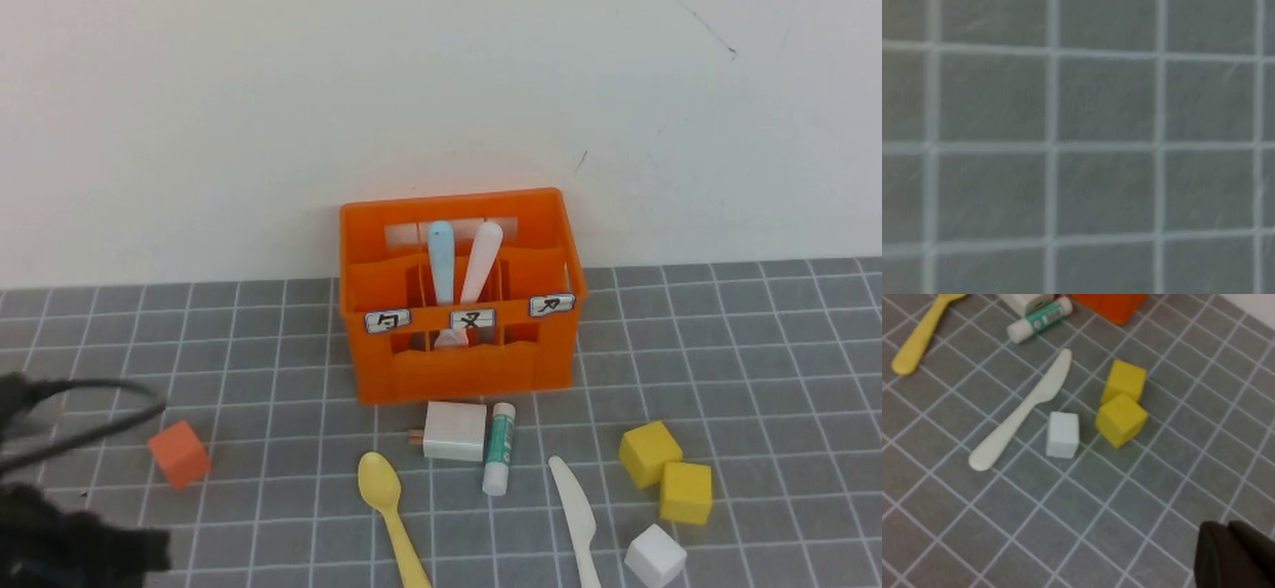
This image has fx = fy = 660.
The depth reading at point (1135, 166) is 11.5 inches.
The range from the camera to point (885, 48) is 10.6 inches.
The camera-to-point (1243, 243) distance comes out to 11.9 inches.
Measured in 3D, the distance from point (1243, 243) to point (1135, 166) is 2.5 inches.
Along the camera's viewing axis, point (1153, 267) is 11.6 inches out.
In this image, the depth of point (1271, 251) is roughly 12.1 inches.
